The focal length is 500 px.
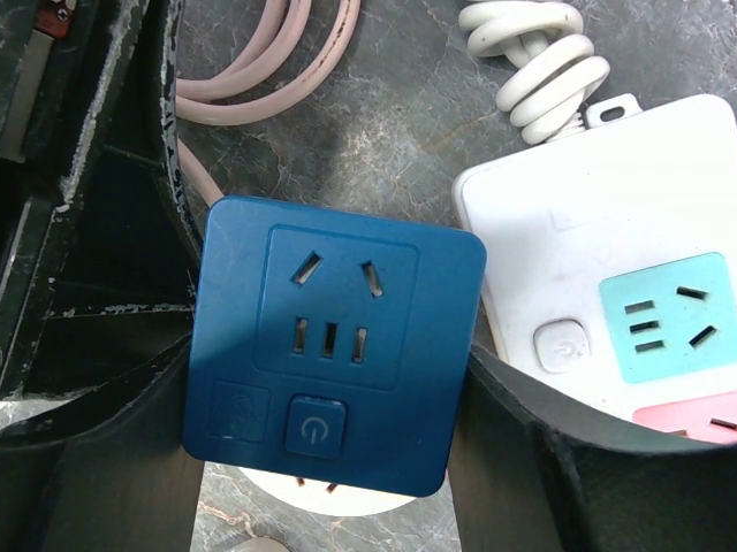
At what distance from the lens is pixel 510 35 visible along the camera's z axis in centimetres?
15.1

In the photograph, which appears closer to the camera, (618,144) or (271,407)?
(271,407)

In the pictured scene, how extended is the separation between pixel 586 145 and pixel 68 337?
0.153 m

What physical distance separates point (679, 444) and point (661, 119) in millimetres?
114

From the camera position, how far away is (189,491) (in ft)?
0.367

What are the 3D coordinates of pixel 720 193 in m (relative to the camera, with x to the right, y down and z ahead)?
(0.098, -0.023, 0.147)

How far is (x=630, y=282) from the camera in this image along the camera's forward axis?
0.503 feet

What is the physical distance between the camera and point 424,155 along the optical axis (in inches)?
7.34

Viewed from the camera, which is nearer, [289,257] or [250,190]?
[289,257]

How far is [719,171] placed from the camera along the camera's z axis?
146 millimetres

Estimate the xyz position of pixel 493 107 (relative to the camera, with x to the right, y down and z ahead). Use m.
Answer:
(0.044, -0.060, 0.181)

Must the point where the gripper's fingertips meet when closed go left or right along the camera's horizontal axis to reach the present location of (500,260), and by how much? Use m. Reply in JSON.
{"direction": "right", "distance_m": 0.054}

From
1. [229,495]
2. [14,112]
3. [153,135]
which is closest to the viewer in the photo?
[14,112]

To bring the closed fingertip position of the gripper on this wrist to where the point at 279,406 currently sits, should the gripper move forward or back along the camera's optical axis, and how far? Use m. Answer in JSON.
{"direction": "back", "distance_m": 0.044}

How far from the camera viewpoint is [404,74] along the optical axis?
0.601 ft

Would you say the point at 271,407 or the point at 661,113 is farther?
the point at 661,113

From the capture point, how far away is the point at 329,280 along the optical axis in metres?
0.103

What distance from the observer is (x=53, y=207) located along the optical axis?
9.7 cm

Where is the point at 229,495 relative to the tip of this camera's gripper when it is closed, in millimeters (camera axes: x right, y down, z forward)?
(-49, 82, 70)

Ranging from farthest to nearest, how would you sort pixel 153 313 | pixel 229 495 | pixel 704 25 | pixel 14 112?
pixel 229 495
pixel 704 25
pixel 153 313
pixel 14 112

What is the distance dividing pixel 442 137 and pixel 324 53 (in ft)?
0.173

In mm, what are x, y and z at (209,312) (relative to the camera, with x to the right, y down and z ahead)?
(-34, 8, 102)

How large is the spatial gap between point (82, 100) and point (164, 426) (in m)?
0.067

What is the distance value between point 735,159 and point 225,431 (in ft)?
0.502

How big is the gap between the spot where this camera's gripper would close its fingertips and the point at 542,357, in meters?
0.069

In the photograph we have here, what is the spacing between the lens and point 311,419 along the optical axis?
104mm

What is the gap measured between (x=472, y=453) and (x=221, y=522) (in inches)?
6.45
